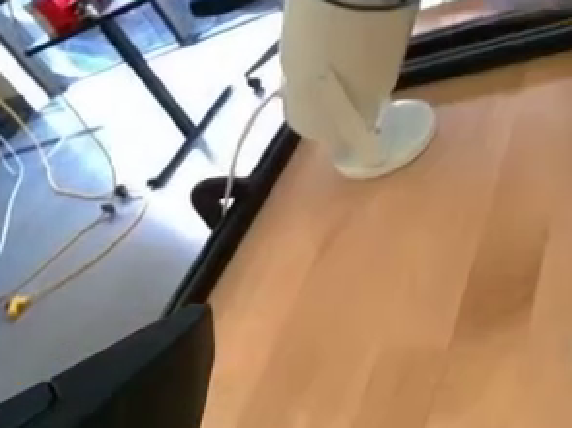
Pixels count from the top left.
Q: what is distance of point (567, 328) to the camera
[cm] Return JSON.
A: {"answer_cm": 34.5}
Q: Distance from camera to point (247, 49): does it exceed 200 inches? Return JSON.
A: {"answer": false}
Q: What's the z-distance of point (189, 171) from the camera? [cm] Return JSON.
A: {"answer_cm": 300.5}
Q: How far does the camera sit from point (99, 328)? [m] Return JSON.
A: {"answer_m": 2.394}
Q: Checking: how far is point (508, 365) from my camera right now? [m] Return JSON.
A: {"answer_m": 0.348}
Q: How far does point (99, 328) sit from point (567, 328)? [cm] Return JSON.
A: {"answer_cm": 224.7}
